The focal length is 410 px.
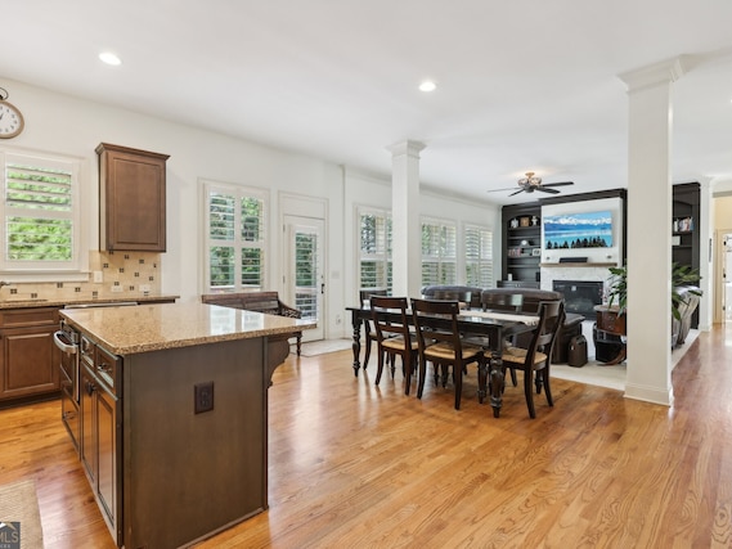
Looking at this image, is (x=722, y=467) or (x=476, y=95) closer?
(x=722, y=467)

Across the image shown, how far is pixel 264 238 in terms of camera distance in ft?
18.7

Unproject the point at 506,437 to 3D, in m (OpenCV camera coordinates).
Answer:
(0.96, 1.13, 2.89)

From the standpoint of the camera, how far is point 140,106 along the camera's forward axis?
4321 mm

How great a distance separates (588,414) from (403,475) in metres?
1.85

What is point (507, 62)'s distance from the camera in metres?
3.53

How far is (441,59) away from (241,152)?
3.08 m

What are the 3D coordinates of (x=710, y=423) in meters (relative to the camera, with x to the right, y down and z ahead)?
(2.59, 1.12, 3.21)

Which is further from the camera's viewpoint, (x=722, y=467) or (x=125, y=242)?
(x=125, y=242)

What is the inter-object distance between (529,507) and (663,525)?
0.57m

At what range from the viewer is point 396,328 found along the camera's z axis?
12.7ft

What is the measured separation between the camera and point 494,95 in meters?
4.23

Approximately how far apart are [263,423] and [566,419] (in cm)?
244

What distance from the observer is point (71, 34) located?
2977 millimetres

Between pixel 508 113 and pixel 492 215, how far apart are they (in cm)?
654

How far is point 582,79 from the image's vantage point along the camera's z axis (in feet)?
12.6

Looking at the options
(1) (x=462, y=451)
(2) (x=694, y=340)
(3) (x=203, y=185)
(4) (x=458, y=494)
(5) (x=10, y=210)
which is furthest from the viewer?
(2) (x=694, y=340)

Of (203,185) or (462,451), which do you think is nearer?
(462,451)

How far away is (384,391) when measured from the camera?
3.90 meters

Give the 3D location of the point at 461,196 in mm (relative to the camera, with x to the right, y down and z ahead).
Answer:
(2211, -1834, 9745)

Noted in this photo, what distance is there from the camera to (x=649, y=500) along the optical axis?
84.7 inches

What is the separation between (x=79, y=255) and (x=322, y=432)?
10.3 feet

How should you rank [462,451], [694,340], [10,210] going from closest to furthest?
[462,451]
[10,210]
[694,340]
